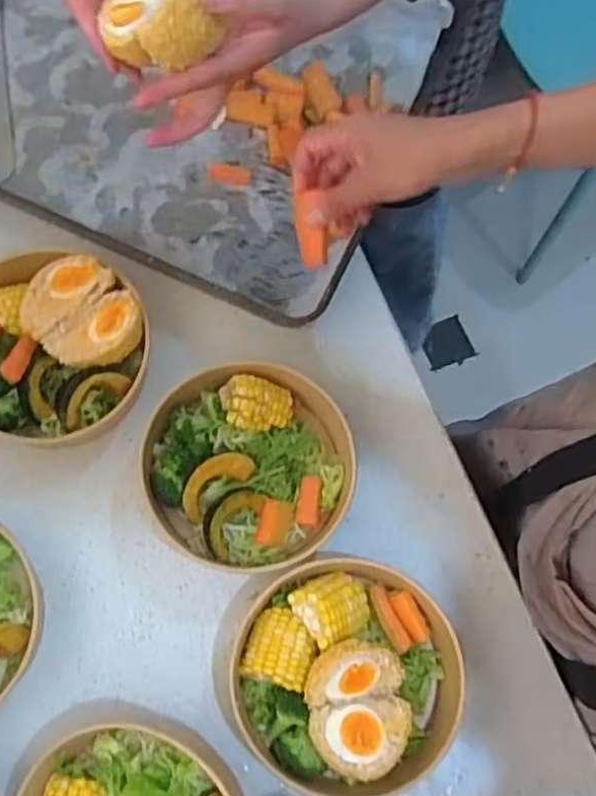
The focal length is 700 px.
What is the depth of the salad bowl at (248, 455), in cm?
58.7
